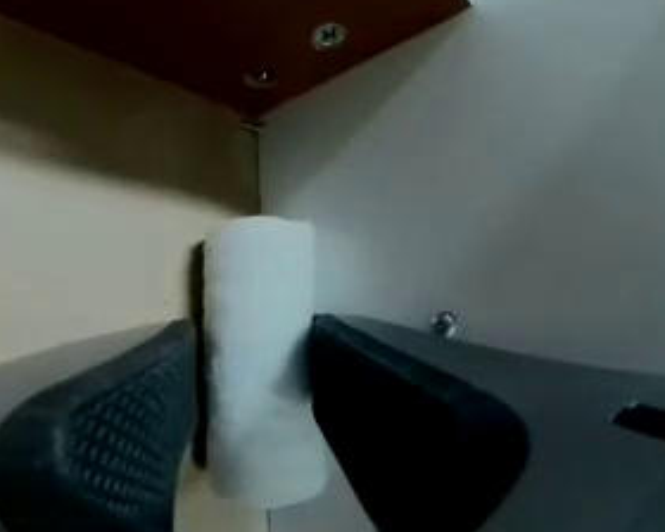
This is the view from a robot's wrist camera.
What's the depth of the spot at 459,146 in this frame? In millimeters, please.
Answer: 98 mm
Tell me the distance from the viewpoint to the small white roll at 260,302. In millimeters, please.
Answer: 104 mm
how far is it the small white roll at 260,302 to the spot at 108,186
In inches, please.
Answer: 2.3 in
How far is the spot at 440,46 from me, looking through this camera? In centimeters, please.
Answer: 9.9 cm
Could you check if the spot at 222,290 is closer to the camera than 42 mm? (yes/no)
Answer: No
